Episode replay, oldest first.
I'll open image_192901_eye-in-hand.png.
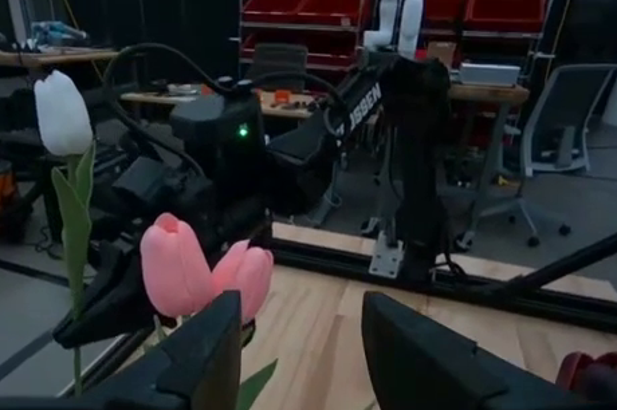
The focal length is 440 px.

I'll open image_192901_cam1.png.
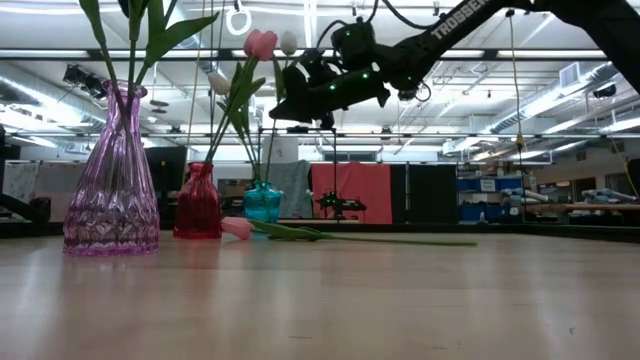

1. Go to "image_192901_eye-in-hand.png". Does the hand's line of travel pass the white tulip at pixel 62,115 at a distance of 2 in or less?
no
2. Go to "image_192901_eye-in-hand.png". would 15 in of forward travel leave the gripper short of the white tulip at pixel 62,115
no
